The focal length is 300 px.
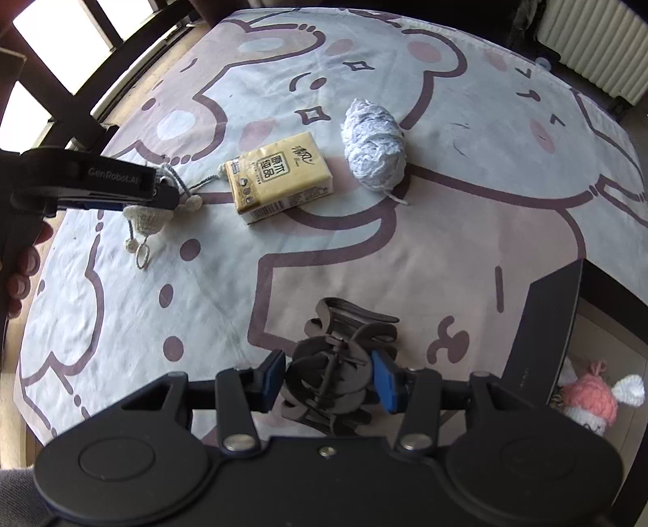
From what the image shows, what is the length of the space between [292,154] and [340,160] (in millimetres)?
46

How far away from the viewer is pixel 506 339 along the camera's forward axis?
0.643 feet

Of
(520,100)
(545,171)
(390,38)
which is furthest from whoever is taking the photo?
(390,38)

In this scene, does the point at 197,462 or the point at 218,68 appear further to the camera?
the point at 218,68

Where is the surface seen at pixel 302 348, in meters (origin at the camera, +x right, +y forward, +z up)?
(-0.013, 0.138, -0.032)

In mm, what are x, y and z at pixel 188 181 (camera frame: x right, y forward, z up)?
(-135, 254, 94)

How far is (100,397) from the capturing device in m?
0.208

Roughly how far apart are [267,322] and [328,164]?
13.9cm

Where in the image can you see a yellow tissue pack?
(280, 176)

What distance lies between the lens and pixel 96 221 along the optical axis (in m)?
0.262

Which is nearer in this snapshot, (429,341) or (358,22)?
(429,341)

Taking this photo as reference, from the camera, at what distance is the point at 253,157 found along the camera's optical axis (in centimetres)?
22.2

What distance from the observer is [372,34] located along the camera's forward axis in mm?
296

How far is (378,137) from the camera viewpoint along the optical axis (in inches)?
8.04

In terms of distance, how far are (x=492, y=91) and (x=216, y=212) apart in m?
0.330

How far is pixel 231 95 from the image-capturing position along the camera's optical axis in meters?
0.285

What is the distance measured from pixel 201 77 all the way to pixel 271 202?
0.867ft

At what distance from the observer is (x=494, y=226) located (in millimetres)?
219

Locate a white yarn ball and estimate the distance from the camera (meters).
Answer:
(374, 144), 0.205 meters
